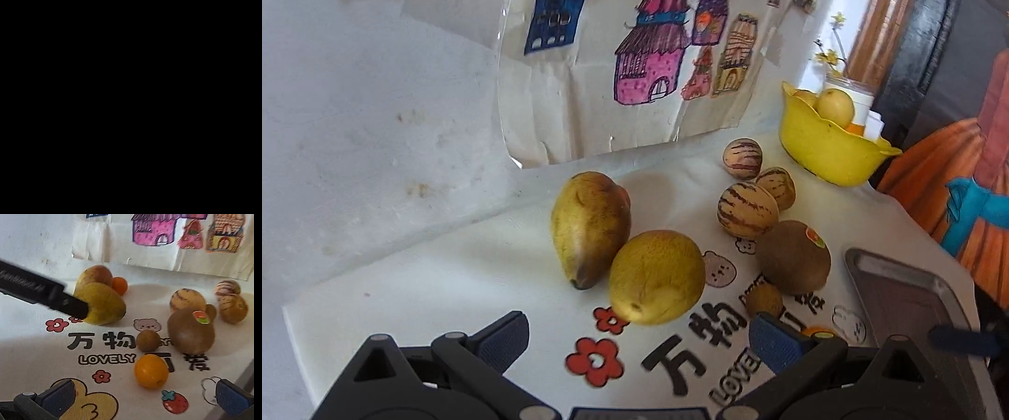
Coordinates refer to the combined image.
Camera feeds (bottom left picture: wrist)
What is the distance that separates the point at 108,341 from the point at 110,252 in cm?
16.4

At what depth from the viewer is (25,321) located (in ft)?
0.921

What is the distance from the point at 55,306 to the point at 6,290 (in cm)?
4.6

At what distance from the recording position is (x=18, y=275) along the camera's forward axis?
5.51 inches

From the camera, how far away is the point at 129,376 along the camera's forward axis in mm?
222

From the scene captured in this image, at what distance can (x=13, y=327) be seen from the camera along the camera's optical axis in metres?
0.266

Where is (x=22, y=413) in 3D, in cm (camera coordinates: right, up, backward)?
(-4.1, -3.6, -7.1)

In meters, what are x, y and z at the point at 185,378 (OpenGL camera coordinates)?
(0.063, -0.067, -0.225)

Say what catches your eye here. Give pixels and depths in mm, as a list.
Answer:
- small orange (151, 371): 200 mm

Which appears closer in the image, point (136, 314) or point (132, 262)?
point (136, 314)

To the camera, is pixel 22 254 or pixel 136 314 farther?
pixel 22 254

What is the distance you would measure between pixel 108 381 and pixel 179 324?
0.340ft

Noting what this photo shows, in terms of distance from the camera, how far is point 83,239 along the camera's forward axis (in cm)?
33.9

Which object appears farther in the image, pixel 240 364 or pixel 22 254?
pixel 22 254

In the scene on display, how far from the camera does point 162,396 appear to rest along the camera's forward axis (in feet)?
0.668

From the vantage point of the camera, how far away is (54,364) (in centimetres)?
22.6

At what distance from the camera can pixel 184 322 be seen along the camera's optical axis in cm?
24.4

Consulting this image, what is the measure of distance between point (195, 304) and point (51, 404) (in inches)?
9.19
